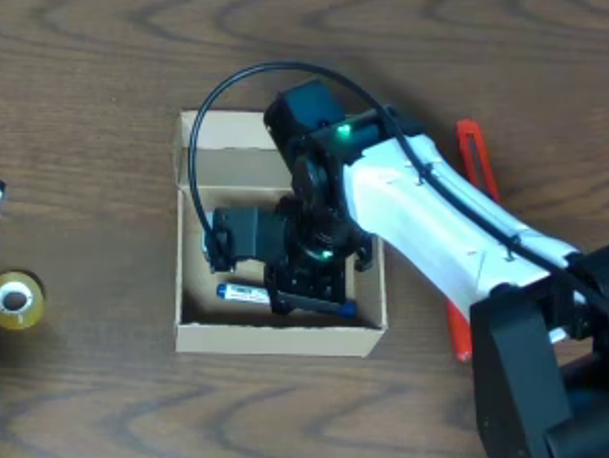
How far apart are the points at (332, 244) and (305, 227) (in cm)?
2.6
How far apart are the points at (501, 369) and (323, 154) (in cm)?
23.0
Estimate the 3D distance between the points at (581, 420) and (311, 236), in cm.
30.9
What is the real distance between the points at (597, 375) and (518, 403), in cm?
6.3
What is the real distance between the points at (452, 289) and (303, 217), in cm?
23.1
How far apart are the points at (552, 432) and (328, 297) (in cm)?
32.1
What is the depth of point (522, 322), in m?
0.489
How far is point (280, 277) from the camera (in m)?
0.808
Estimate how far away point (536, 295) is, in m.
0.514
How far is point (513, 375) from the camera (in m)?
0.490
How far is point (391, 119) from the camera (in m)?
0.668
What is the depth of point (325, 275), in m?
0.816
